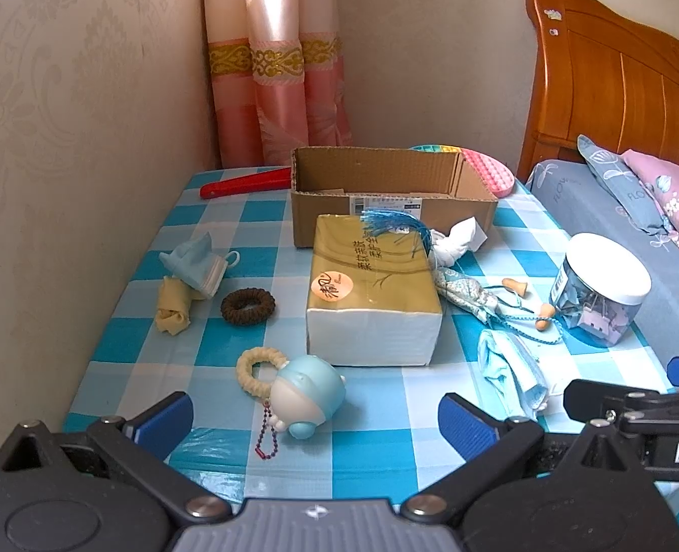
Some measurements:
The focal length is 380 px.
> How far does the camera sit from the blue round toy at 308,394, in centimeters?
21.9 cm
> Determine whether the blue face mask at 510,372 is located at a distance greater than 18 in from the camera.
no
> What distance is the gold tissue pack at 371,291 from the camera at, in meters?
0.263 m
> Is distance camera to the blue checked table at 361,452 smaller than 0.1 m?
no
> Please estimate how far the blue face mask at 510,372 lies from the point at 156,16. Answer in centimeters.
56.8 cm
